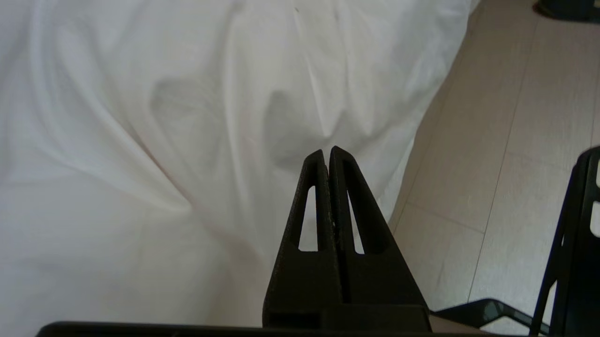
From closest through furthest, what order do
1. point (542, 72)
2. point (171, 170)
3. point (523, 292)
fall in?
point (171, 170) < point (523, 292) < point (542, 72)

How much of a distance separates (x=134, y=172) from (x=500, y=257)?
0.826 m

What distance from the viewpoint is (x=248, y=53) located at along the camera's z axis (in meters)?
0.217

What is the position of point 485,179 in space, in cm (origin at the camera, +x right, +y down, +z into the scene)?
(49.4, 1.9, 81.2)

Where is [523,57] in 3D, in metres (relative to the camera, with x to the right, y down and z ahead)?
(0.752, -0.392, 1.020)

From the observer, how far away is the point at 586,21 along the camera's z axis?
43.49 inches

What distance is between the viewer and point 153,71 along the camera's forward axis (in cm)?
18.7

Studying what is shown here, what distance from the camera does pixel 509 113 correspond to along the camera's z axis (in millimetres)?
913

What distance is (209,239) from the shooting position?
7.48 inches

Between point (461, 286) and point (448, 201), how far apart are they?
0.683ft

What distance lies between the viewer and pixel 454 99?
3.024 ft

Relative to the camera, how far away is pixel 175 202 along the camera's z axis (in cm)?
18.3

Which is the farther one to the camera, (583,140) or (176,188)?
(583,140)

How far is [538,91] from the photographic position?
0.957m

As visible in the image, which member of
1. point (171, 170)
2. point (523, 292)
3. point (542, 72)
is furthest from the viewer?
point (542, 72)

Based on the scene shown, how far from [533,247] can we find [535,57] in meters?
0.676

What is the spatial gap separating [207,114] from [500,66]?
1116 mm

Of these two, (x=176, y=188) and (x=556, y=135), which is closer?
(x=176, y=188)

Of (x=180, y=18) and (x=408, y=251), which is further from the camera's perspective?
(x=408, y=251)

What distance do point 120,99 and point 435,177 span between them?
0.788 meters

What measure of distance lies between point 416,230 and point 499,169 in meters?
0.309

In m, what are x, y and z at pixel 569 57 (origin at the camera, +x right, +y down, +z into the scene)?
(0.908, -0.391, 1.024)

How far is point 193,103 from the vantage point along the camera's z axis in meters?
0.195
